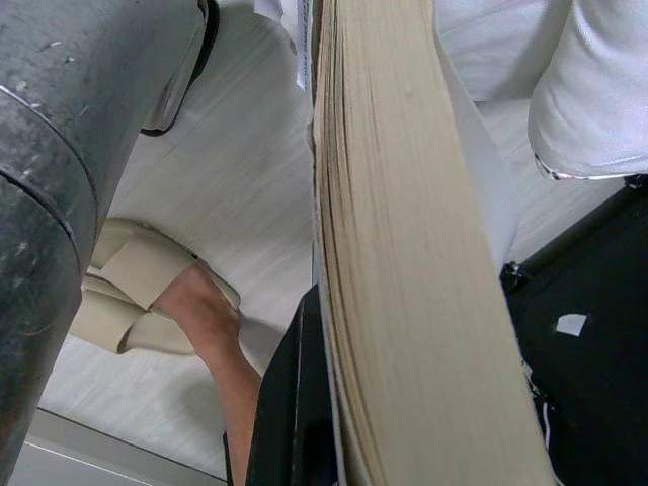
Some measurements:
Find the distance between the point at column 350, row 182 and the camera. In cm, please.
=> 6.6
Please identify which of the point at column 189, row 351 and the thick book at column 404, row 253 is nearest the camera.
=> thick book at column 404, row 253
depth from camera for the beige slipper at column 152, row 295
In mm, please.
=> 593
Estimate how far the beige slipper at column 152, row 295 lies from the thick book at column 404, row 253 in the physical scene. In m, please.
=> 0.597
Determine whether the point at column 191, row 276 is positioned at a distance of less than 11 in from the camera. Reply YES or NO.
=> NO
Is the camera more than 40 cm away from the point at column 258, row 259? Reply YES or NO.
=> YES
